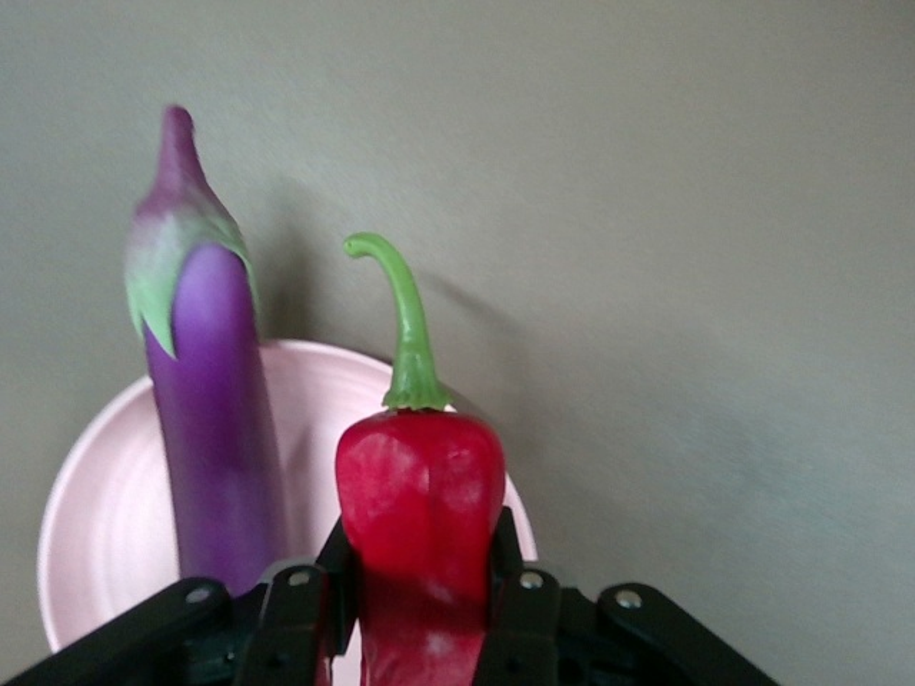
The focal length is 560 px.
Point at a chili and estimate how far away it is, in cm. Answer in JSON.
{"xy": [418, 529], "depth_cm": 12.4}
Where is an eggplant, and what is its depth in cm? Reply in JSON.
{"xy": [216, 429], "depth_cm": 17.8}
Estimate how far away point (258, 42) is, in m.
0.22
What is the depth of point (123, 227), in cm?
23.0
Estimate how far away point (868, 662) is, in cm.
24.2
